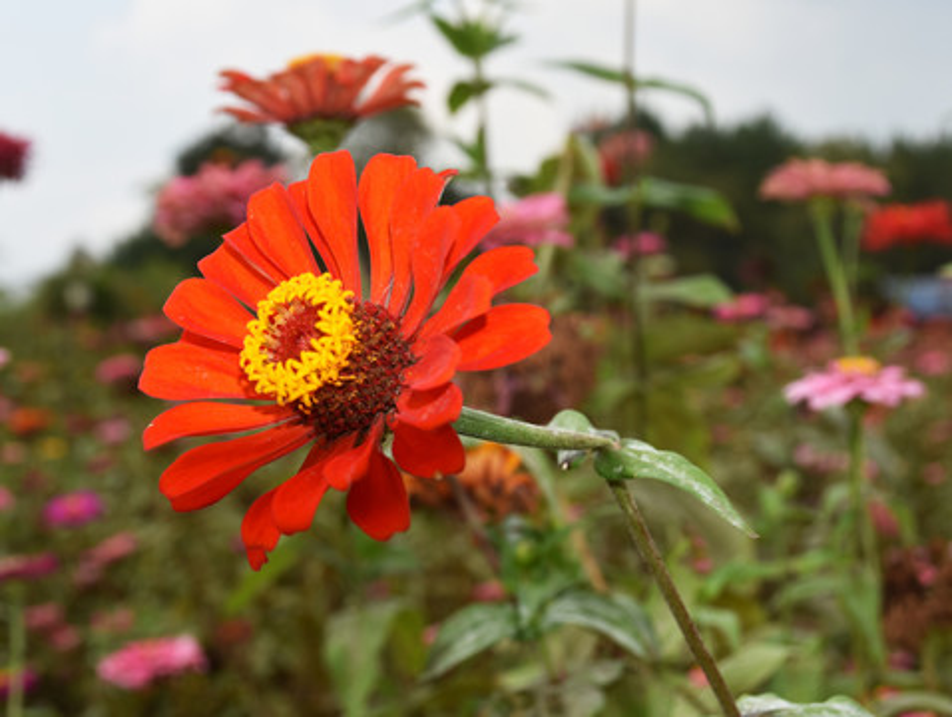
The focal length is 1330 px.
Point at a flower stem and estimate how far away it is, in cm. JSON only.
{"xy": [526, 433], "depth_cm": 19.4}
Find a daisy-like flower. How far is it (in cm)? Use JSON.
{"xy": [335, 343], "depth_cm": 22.4}
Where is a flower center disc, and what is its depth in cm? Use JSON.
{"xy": [325, 355], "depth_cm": 22.3}
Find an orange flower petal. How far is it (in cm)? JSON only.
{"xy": [210, 421], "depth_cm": 21.6}
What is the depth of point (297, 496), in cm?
20.2
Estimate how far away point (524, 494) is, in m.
0.322
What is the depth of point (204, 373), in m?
0.230
